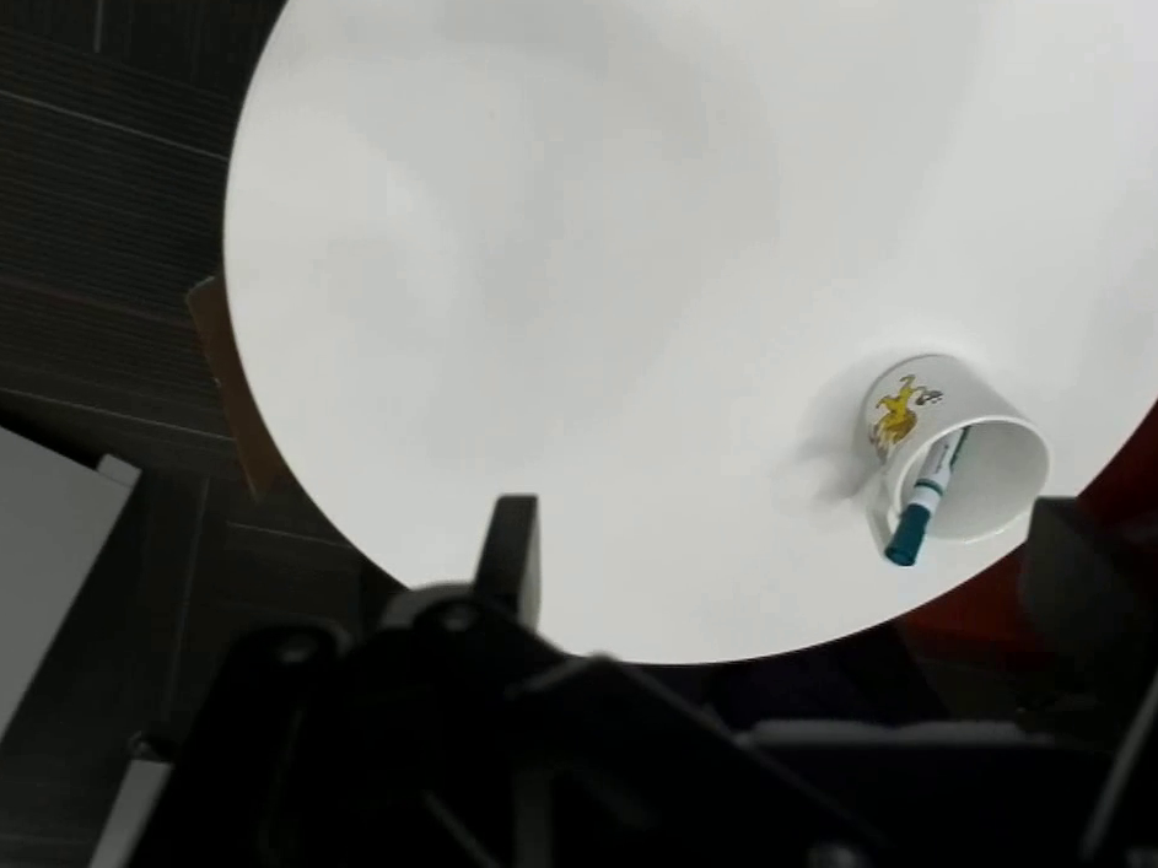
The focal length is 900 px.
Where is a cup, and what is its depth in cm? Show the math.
Location: (932, 399)
Edges: (954, 359), (954, 540)
Size in pixels = 540 - 359 = 181 px
Physical size ≈ 11.2 cm
Depth = focal length × physical size / size in pixels = 900 × 11.2 / 181 = 55.7 cm
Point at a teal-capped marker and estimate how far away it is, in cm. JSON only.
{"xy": [932, 479], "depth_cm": 53.5}
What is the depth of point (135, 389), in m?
1.325
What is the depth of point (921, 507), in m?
0.526
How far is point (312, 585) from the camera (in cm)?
157.9
